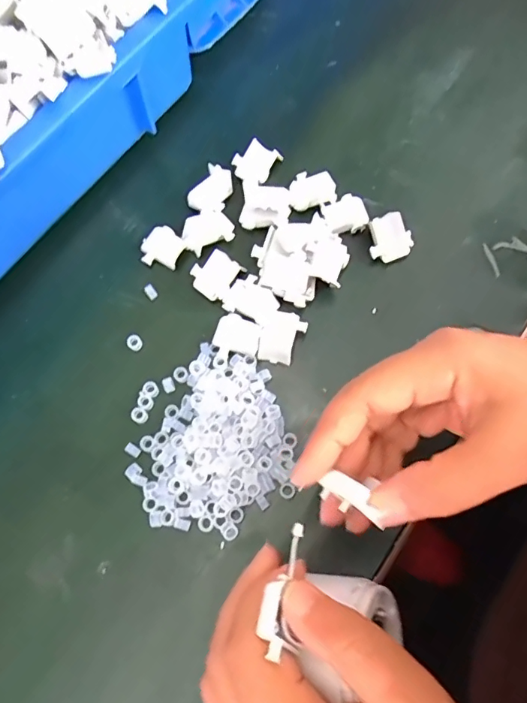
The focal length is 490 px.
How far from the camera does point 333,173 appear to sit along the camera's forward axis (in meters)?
0.357

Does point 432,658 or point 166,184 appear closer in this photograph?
point 432,658

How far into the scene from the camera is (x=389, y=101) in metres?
0.383

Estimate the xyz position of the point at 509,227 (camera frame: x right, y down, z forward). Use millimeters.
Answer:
(170, -86, 338)

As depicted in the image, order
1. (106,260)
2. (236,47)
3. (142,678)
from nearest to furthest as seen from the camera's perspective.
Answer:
(142,678) < (106,260) < (236,47)

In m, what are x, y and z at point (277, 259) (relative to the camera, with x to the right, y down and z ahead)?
(0.009, -0.060, 0.319)

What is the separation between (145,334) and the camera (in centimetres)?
32.5

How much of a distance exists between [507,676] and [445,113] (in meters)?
0.388

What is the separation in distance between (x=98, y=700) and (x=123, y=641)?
30mm

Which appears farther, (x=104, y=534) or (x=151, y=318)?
(x=151, y=318)

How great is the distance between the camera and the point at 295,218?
35.0cm

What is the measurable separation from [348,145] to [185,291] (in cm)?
16.8

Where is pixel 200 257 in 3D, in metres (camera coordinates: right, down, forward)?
(-0.044, -0.066, 0.342)

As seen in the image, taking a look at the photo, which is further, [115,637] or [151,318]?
[151,318]

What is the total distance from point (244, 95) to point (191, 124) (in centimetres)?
5.0

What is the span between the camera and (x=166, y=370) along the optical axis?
0.312 metres

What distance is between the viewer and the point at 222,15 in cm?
41.0

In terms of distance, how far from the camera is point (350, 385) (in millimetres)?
210

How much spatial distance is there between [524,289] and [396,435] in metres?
0.157

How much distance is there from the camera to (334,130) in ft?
1.224

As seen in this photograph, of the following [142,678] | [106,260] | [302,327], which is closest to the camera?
[142,678]

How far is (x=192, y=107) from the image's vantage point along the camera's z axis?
1.303ft

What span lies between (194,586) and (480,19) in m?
0.494
